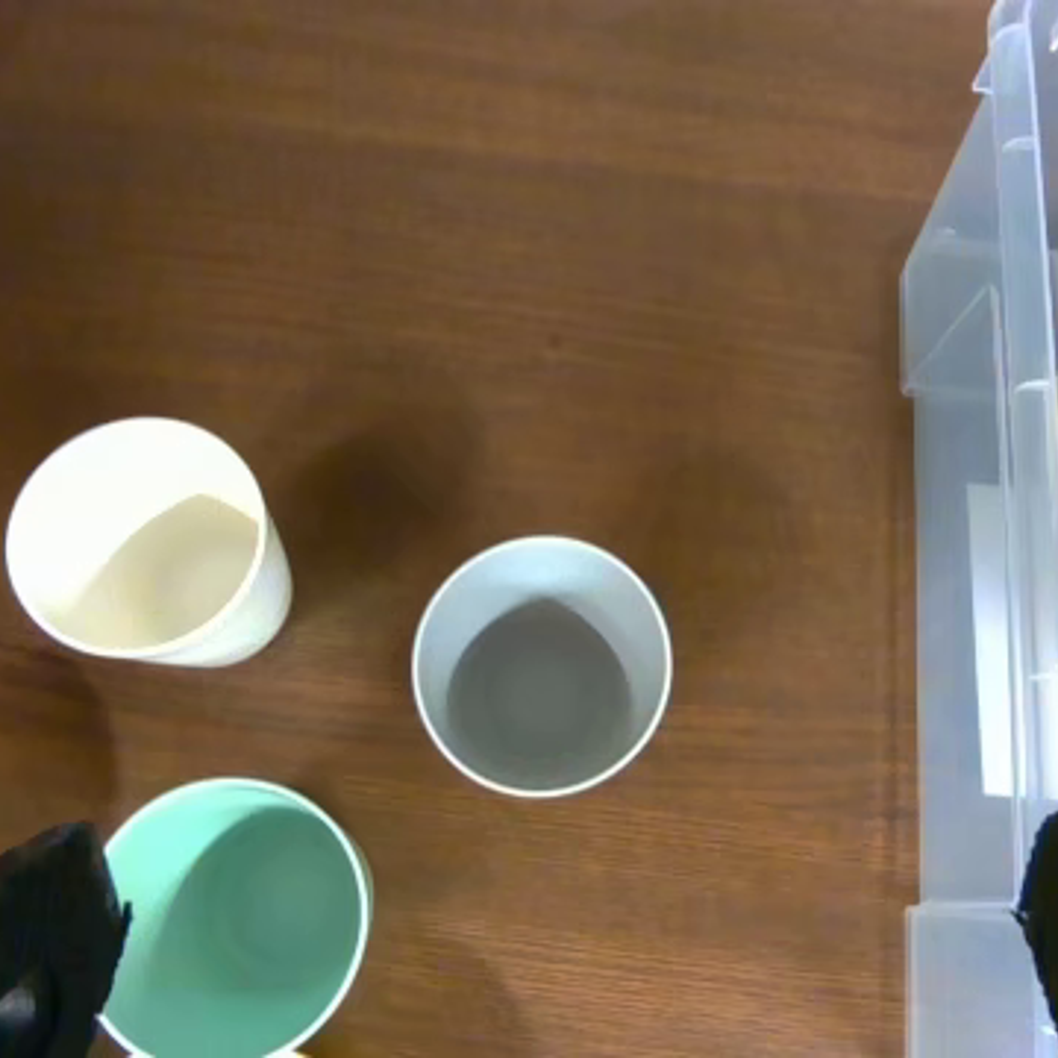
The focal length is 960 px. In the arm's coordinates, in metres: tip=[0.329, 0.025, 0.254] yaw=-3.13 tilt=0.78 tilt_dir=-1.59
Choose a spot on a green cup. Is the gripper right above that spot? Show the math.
Green cup: pixel (236, 865)
Going straight down, the gripper lands at: (552, 860)
Offset right in the picture ~ -0.110 m
Offset up in the picture ~ -0.004 m
Picture right, in the arm's axes = (cos(yaw), sin(yaw)) = (cos(-3.13), sin(-3.13)) = (-1.000, -0.012)
Picture up, in the arm's axes = (-sin(yaw), cos(yaw)) = (0.012, -1.000)
Move = offset right * picture right + offset up * picture up = -0.110 * (-1.000, -0.012) + (-0.004) * (0.012, -1.000) = (0.110, 0.005) m
Goal = tip + move = (0.329, 0.025) + (0.110, 0.005) = (0.439, 0.030) m
Length of the move = sqrt(0.110**2 + 0.005**2) = 0.110 m
Lined up (within 0.02 m)? 0.110 >= 0.02, so no
